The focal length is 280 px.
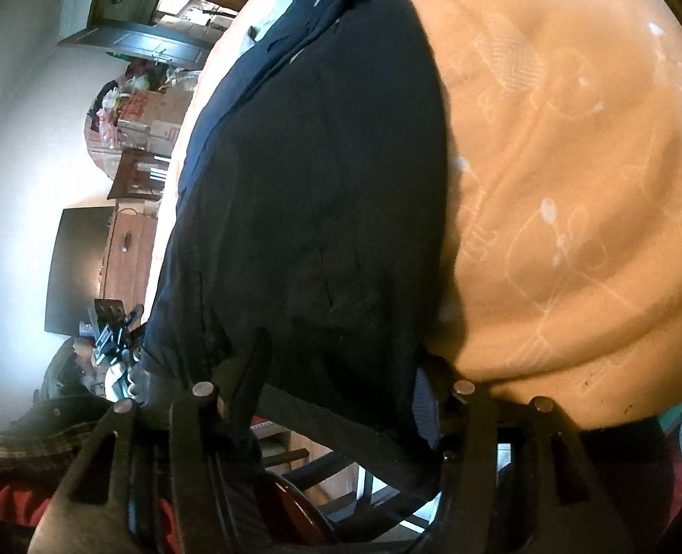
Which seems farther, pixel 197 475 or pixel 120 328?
pixel 120 328

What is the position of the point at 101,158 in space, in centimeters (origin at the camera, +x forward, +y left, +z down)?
(139.7, 177.3, -86.8)

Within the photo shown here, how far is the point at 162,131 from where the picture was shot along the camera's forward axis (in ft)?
4.774

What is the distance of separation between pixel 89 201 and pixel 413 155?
7.329 feet

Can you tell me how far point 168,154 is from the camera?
160.1 cm

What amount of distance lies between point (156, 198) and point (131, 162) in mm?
373

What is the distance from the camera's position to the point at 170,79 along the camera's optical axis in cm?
154.6

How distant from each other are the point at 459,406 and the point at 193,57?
289.8 centimetres

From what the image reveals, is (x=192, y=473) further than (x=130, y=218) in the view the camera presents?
No

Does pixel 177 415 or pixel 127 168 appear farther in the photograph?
pixel 127 168

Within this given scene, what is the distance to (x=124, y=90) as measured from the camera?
1312mm

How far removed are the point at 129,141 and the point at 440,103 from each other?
2186mm

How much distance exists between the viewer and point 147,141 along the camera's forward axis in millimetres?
1463

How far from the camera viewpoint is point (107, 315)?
0.312 metres

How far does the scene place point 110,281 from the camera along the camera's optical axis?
1157 mm

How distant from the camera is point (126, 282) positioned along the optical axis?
3.975 ft

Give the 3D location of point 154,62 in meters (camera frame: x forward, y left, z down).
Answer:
(1.509, 1.596, -1.856)
